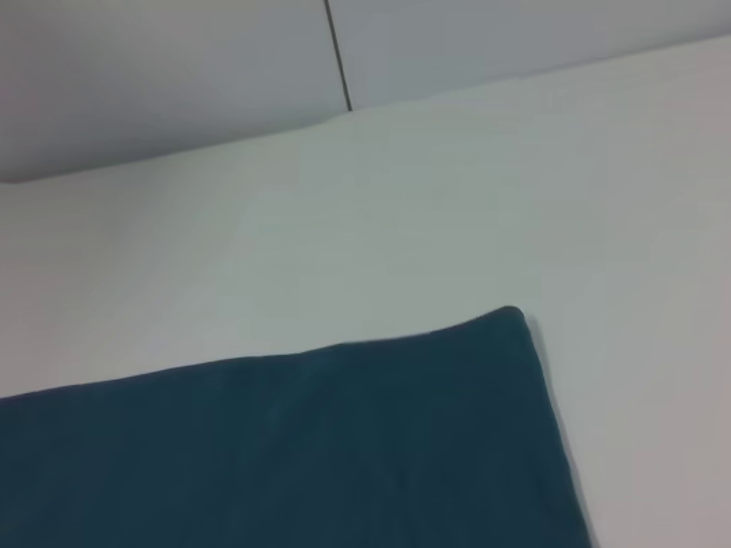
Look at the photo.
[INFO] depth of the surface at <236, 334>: 518 mm
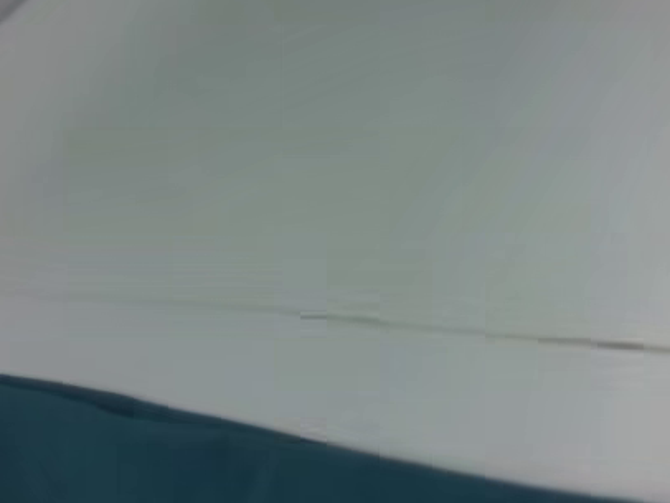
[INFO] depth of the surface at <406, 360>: 426 mm
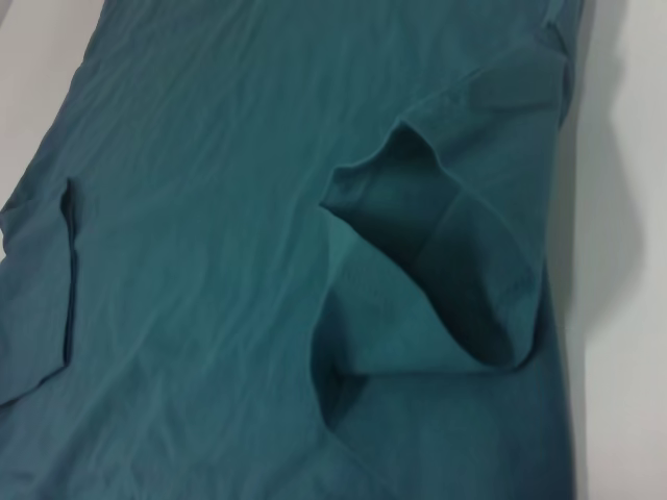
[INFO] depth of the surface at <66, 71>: 678 mm
